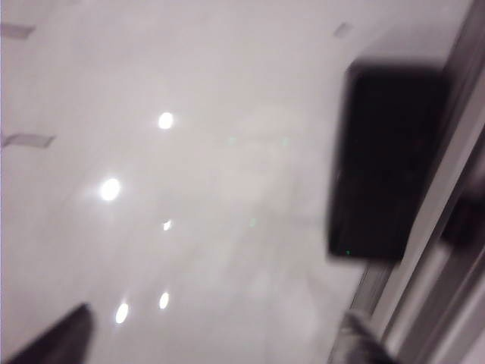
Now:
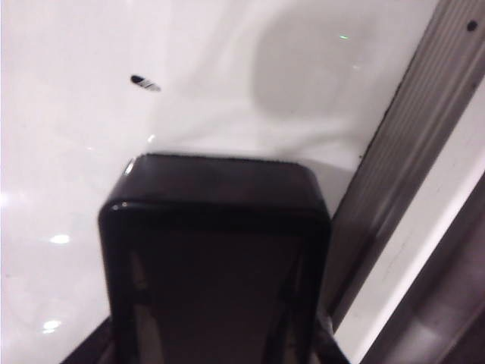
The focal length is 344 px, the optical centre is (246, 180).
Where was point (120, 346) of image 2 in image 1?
on the gripper
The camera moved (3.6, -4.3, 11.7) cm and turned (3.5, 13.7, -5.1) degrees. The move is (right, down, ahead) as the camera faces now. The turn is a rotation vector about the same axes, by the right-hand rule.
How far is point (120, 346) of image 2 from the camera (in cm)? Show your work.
Match in image 1: it moves with the camera, so can't triangulate
Depth ≈ 7.8 cm
